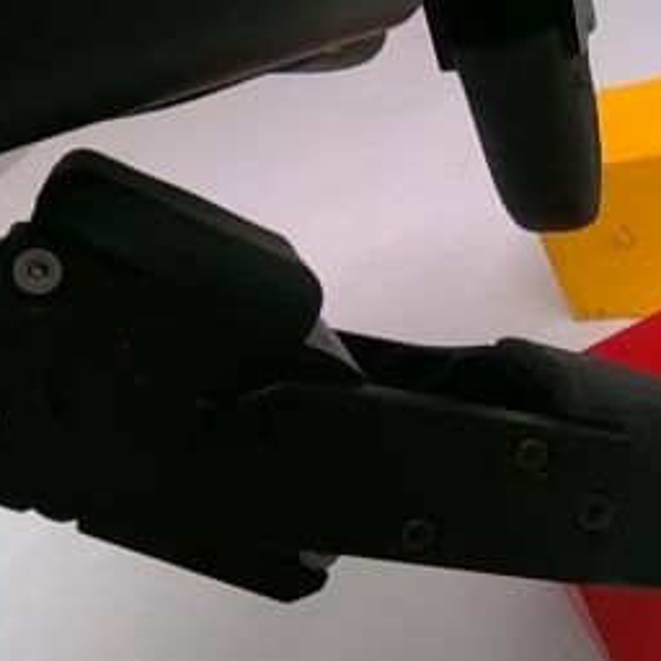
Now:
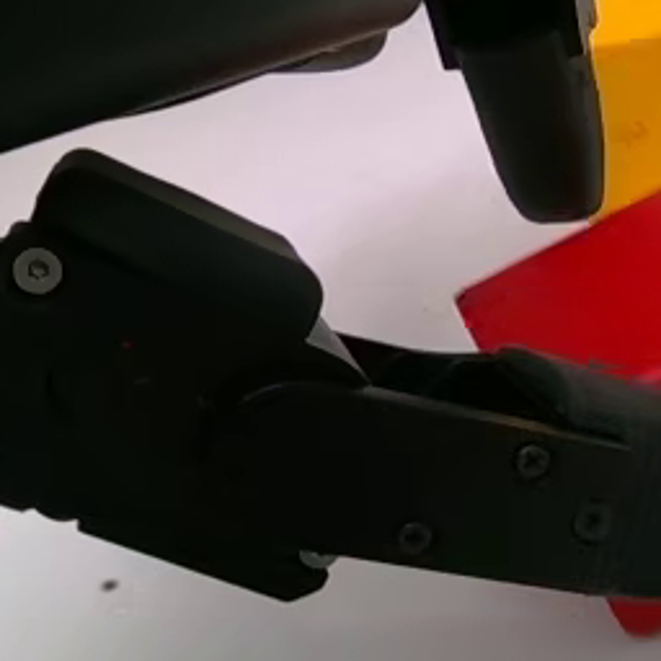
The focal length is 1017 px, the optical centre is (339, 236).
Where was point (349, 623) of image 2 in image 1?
out of view
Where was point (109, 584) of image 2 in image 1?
out of view
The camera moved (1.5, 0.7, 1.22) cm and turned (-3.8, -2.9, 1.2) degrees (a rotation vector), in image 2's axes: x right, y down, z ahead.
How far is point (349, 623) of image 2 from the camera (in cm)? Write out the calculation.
Match in image 1: out of view, so can't triangulate
Depth ≈ 18.5 cm
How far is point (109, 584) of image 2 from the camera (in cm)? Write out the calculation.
Match in image 1: out of view, so can't triangulate
Depth ≈ 22.7 cm
